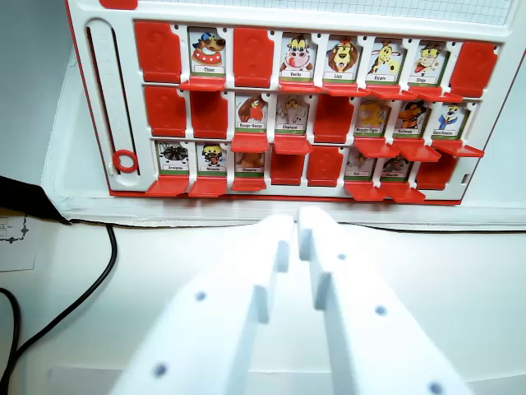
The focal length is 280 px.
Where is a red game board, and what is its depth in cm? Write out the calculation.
Location: (288, 107)
Edge pixels: (88, 97), (494, 106)
Span in the image = √((494 − 88)² + (106 − 97)²) = 406 px
Real span ≈ 30.7 cm
Depth = focal length × real span / span in the image = 280 × 30.7 / 406 = 21.2 cm
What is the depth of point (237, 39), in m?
0.194
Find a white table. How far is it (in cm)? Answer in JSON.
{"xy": [459, 272], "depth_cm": 26.1}
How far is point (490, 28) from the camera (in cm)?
19.5
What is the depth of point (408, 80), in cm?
21.3
